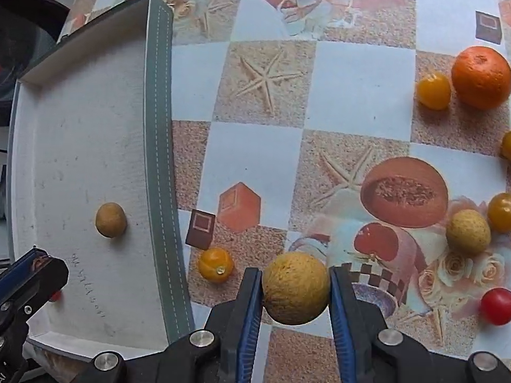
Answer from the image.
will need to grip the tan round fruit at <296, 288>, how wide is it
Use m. 0.023 m.
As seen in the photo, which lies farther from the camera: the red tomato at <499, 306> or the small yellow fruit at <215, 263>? The small yellow fruit.
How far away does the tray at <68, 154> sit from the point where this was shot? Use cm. 24.5 cm.
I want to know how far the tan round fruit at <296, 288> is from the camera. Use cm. 10.3 cm.
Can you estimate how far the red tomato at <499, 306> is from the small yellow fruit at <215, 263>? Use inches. 6.7 in.
